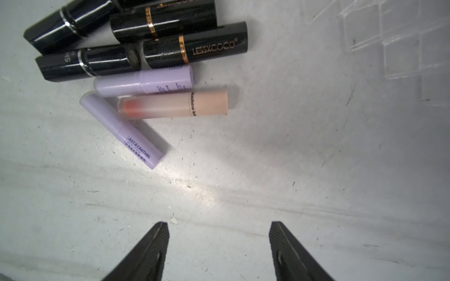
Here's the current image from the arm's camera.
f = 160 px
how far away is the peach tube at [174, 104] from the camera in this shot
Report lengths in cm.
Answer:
13.2cm
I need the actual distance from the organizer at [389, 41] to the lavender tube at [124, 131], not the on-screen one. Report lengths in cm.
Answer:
23.1cm
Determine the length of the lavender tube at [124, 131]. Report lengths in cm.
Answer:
8.4cm
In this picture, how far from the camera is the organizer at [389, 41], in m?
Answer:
0.126m
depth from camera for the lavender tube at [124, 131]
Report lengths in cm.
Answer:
13.8cm
